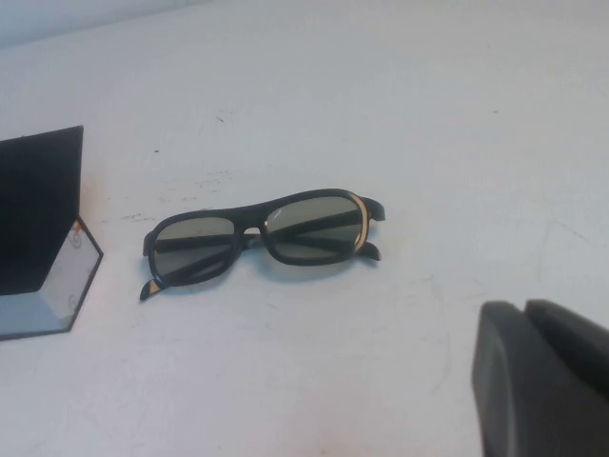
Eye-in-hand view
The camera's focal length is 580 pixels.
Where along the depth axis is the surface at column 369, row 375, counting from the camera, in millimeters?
about 277 mm
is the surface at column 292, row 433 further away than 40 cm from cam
no
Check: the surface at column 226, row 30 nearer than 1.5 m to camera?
yes
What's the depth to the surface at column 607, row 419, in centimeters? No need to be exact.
about 7 cm
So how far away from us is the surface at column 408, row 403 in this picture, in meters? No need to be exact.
about 0.26 m
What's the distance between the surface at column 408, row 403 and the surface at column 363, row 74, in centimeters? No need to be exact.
about 33 cm
